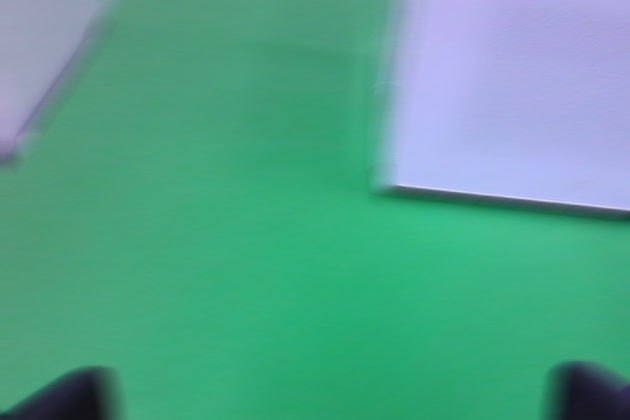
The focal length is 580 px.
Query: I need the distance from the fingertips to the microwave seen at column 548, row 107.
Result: 0.414 m
